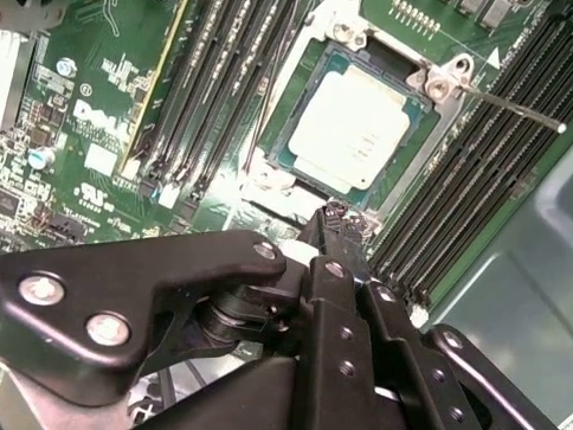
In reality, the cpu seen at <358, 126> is 1.6in wide.
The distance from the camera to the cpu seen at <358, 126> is 7.9in.
